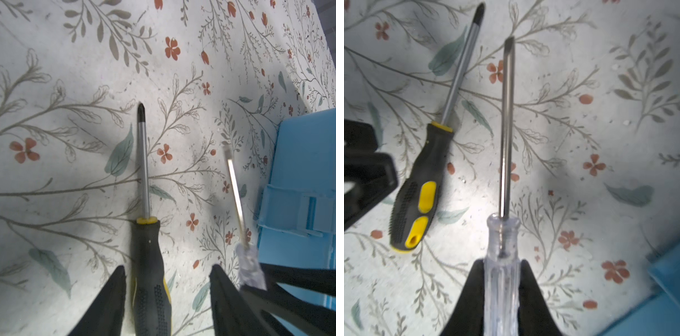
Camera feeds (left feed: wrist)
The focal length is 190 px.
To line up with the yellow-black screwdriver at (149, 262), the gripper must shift left.
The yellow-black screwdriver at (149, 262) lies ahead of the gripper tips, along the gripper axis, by 0.8 in.
